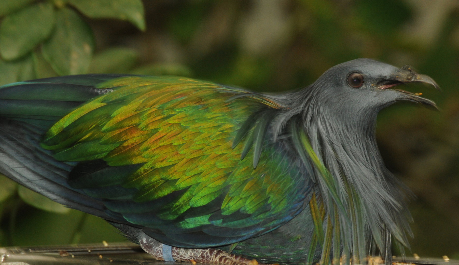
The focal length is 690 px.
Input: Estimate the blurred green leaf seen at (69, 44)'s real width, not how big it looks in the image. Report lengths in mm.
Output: 34 millimetres
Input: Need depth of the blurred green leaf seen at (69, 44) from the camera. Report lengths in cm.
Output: 46.4 centimetres
